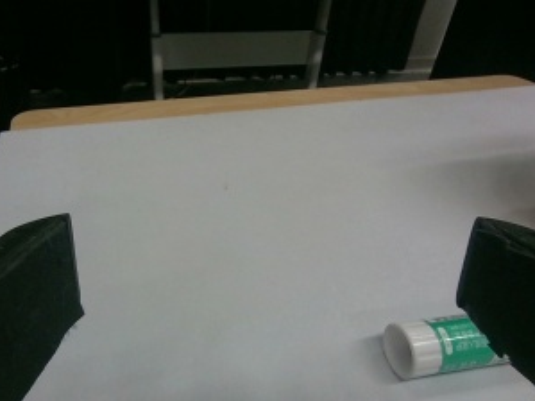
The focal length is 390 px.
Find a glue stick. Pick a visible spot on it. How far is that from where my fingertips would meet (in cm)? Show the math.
Where the fingertips would meet: at (263, 241), depth ~ 11.4 cm
Glue stick: at (441, 344), depth ~ 17.8 cm
Forward = object depth - fingertip depth = 17.8 - 11.4 = 6.4 cm
Right of the fingertips ~ 8.7 cm
Down from the fingertips ~ 5.2 cm
Distance = sqrt(forward**2 + right**2 + down**2) = sqrt(6.4**2 + 8.7**2 + 5.2**2) = 12.0 cm
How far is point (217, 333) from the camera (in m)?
0.20
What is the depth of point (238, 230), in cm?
27.1
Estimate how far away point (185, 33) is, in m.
1.64
